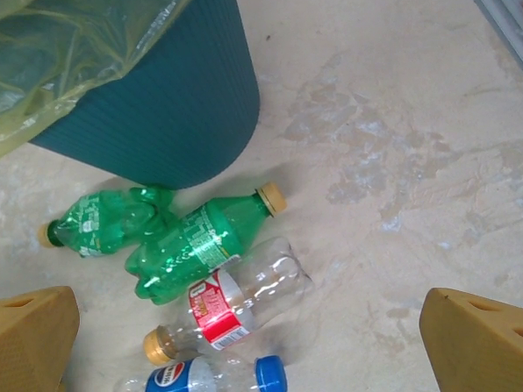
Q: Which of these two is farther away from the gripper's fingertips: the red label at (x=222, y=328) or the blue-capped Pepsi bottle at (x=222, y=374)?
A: the blue-capped Pepsi bottle
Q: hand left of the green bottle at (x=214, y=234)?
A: no
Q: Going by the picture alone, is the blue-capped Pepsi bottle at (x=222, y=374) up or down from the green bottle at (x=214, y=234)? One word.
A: down
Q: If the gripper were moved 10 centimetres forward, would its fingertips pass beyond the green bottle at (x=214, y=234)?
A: no
